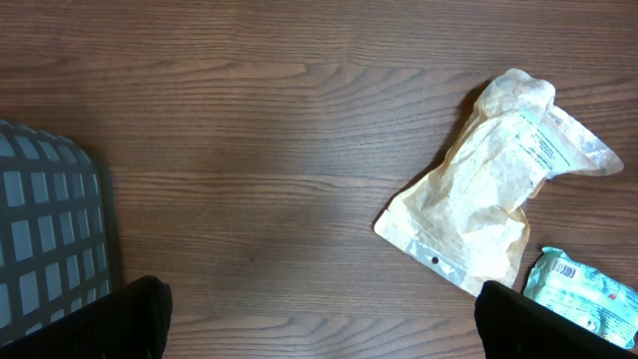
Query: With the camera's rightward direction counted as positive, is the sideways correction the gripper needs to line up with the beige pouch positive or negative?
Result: positive
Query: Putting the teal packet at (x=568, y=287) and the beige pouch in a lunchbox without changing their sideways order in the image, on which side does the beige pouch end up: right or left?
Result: left
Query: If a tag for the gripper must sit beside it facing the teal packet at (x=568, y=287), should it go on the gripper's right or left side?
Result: right
